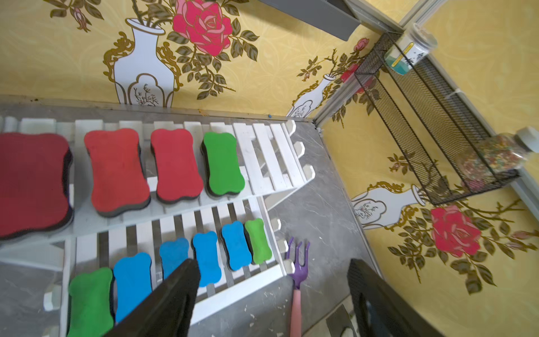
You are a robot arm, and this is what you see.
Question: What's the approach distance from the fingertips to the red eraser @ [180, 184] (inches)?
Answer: Measured along the approach axis, the fingertips are short of the red eraser @ [180, 184] by 3.3 inches.

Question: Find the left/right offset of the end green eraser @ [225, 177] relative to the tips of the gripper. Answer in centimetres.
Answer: The off-center distance of the end green eraser @ [225, 177] from the gripper centerline is 4.8 centimetres to the left.

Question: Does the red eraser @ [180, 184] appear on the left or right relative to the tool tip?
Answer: The side of the gripper that the red eraser @ [180, 184] is on is the left.

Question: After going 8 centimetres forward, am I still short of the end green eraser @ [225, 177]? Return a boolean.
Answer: true

